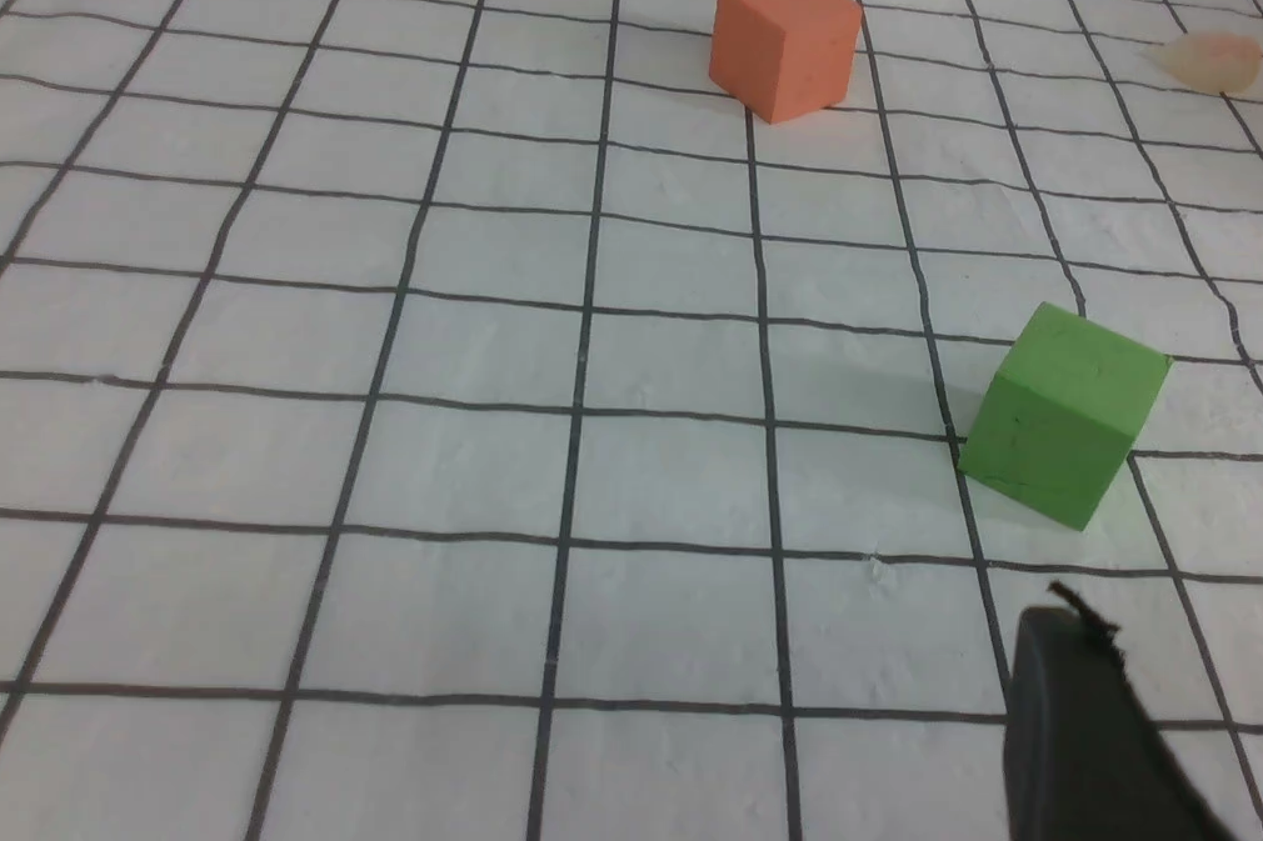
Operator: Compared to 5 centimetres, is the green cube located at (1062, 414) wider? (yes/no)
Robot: No
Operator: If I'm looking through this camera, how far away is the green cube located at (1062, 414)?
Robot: 10.4 inches
